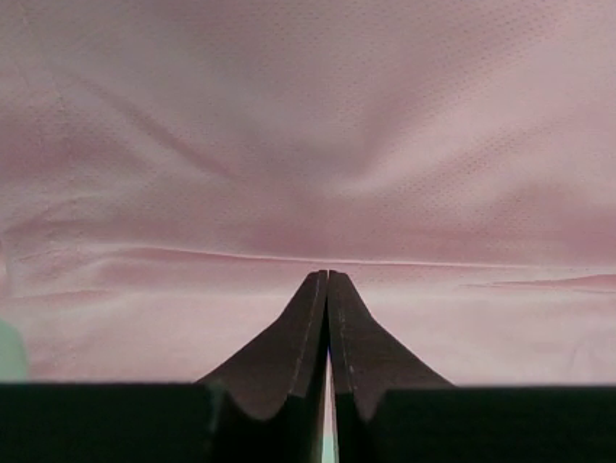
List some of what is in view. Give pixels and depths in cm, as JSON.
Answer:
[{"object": "fabric", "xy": [345, 148], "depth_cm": 15.4}]

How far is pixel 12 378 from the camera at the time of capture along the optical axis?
0.797 ft

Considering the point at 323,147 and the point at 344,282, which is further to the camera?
the point at 323,147

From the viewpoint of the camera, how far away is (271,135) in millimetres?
152

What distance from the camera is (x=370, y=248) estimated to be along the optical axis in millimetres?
180

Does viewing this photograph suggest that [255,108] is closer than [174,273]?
Yes

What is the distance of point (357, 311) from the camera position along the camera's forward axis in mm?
111

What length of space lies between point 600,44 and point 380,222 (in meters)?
0.08

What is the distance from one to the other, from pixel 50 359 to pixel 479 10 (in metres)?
0.19

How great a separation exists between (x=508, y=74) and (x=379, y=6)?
3.8 centimetres

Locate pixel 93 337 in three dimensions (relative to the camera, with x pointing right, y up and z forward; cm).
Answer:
(-7.7, -3.8, 20.9)

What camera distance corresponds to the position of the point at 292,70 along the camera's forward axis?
137mm

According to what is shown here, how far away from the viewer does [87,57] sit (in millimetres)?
134

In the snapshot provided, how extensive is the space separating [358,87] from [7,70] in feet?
0.28

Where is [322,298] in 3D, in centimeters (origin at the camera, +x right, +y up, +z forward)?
(0.3, -1.4, 12.0)

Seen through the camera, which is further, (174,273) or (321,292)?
(174,273)

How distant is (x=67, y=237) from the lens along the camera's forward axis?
0.17 metres

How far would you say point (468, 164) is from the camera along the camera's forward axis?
158 mm
